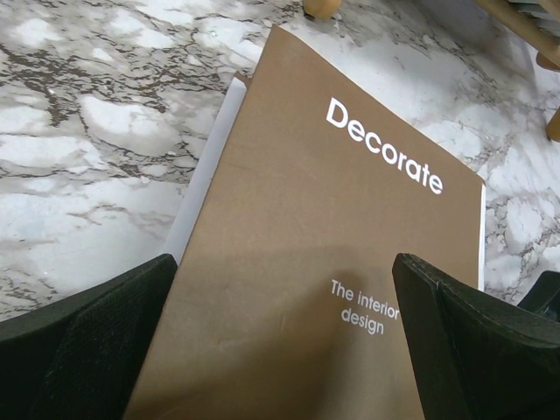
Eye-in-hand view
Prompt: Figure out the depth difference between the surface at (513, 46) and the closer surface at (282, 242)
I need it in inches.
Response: 11.3

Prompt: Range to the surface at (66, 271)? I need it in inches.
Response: 5.4

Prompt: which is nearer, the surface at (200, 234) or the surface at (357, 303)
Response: surface at (200, 234)

